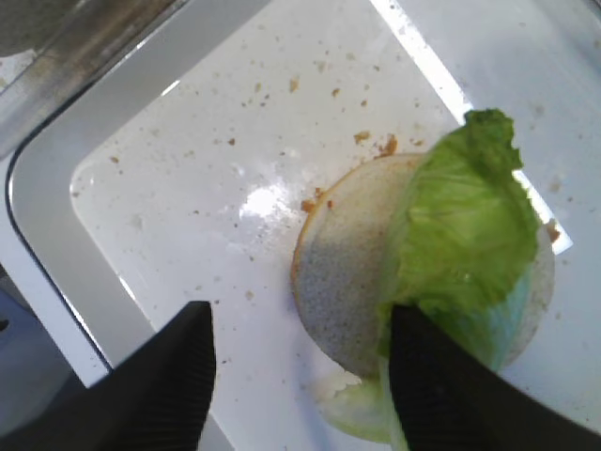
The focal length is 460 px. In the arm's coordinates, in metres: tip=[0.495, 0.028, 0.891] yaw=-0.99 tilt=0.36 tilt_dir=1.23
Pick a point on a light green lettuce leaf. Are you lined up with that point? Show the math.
Light green lettuce leaf: at (464, 225)
Spot straight below the gripper: (333, 284)
Offset right in the image ≈ 0.041 m
Offset up in the image ≈ 0.028 m
Image right, in the arm's axes = (cos(yaw), sin(yaw)) = (cos(-0.99), sin(-0.99)) = (0.549, -0.836)
Image up, in the arm's axes = (-sin(yaw), cos(yaw)) = (0.836, 0.549)
Move = offset right × image right + offset up × image up = 0.041 × (0.549, -0.836) + 0.028 × (0.836, 0.549) = (0.046, -0.019) m
Target = tip + move = (0.495, 0.028) + (0.046, -0.019) = (0.541, 0.009) m
Distance to move = √(0.046² + (-0.019)²) = 0.050 m
Lined up (within 0.02 m)? 0.050 ≥ 0.02, so no
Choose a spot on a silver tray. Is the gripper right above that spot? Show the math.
Silver tray: at (56, 244)
Spot straight below the gripper: (333, 284)
Offset right in the image ≈ -0.118 m
Offset up in the image ≈ 0.009 m
Image right, in the arm's axes = (cos(yaw), sin(yaw)) = (cos(-0.99), sin(-0.99)) = (0.549, -0.836)
Image up, in the arm's axes = (-sin(yaw), cos(yaw)) = (0.836, 0.549)
Move = offset right × image right + offset up × image up = -0.118 × (0.549, -0.836) + 0.009 × (0.836, 0.549) = (-0.057, 0.104) m
Target = tip + move = (0.495, 0.028) + (-0.057, 0.104) = (0.438, 0.132) m
Distance to move = √((-0.057)² + 0.104²) = 0.119 m
Lined up (within 0.02 m)? 0.119 ≥ 0.02, so no
